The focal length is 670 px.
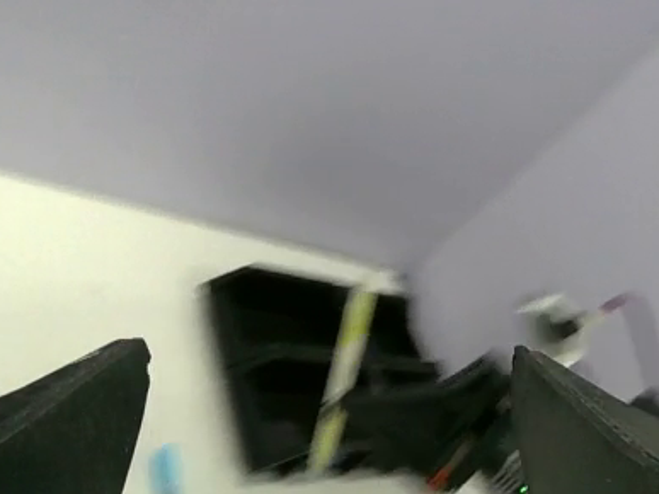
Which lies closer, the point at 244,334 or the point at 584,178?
the point at 244,334

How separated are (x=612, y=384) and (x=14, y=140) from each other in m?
0.769

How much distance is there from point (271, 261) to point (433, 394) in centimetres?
52.5

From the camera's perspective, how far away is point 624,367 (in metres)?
0.834

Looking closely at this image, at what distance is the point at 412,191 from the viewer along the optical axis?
0.993 meters

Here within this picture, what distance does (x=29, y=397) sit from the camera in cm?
10.6

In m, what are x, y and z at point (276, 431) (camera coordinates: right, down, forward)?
(-0.059, 0.208, 0.746)

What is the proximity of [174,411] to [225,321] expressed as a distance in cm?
11.8

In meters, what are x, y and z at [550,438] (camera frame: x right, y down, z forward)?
(0.039, 0.033, 0.114)

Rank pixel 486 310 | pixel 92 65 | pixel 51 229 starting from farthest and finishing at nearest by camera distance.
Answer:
pixel 486 310 > pixel 51 229 > pixel 92 65

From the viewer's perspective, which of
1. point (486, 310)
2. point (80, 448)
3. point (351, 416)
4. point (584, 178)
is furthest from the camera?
point (486, 310)

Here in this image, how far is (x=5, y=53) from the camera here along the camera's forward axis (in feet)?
2.155

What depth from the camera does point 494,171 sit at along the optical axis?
1.005 metres

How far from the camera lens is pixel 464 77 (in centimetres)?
84.1

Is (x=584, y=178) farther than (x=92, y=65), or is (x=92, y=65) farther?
(x=584, y=178)

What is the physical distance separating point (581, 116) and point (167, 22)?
593mm

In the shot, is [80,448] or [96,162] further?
[96,162]

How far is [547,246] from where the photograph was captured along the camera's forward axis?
3.142 ft

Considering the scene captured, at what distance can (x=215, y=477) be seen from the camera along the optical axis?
66.5 centimetres

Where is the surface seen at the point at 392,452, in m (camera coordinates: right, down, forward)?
(0.044, 0.143, 0.457)

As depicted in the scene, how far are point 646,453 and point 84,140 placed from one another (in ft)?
2.494

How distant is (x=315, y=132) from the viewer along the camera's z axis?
33.31 inches

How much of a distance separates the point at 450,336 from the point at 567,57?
1.480ft
